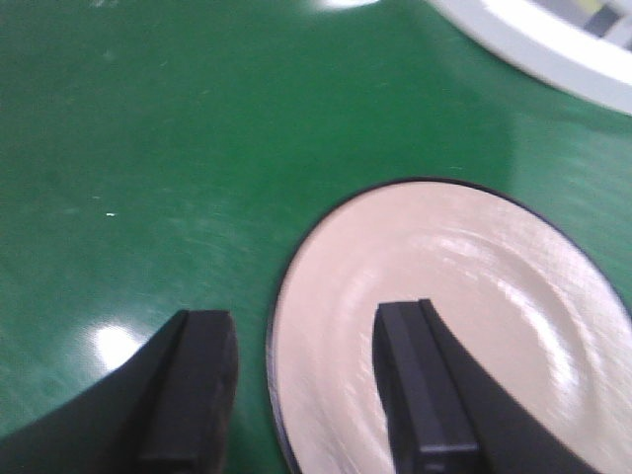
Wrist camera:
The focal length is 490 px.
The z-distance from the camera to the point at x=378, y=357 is 10.6 centimeters.
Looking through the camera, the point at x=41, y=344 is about 27.5 centimeters away.
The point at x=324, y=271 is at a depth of 28.5 centimeters.
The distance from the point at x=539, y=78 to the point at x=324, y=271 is 29.1 centimeters.
